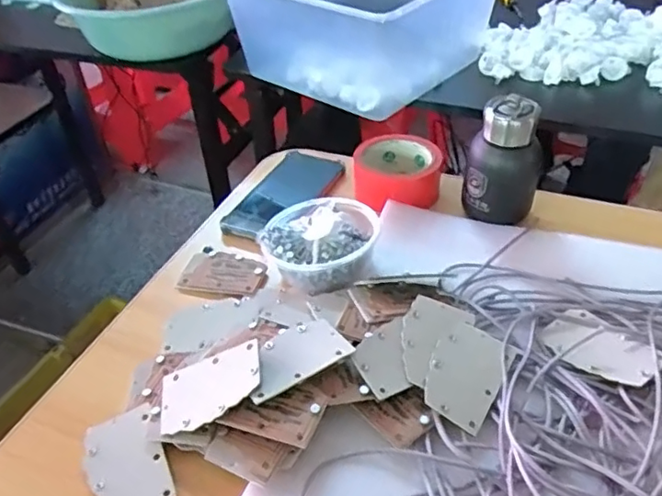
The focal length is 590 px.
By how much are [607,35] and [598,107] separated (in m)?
0.119

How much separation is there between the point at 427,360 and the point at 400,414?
48 mm

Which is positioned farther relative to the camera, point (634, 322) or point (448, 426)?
point (634, 322)

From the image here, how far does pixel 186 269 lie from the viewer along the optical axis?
60.8 centimetres

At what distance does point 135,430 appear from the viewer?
45.1 cm

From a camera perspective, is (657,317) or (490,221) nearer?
(657,317)

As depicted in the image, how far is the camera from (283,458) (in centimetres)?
41.9

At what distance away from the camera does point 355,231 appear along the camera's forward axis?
0.555 m

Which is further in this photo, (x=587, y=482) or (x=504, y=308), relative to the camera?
(x=504, y=308)

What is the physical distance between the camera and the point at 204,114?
1.060 metres

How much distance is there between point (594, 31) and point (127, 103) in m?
1.374

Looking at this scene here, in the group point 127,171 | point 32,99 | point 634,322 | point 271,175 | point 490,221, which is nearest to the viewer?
point 634,322

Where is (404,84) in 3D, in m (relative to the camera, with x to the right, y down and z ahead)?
(0.094, -0.210, 0.766)

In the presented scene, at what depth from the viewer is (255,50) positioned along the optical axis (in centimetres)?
85.5

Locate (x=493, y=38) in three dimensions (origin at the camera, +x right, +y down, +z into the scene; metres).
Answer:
(0.239, -0.310, 0.875)

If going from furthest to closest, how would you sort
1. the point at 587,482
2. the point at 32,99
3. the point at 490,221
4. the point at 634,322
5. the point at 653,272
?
the point at 32,99 > the point at 490,221 > the point at 653,272 > the point at 634,322 > the point at 587,482

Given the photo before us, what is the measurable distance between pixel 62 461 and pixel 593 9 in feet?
3.099

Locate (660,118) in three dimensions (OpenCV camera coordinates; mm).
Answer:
(451, -178, 814)

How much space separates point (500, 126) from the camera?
0.575m

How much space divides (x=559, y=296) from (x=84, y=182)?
1.651 m

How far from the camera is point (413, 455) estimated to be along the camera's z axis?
419 millimetres

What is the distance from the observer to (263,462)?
0.418m

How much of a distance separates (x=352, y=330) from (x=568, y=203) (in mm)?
310
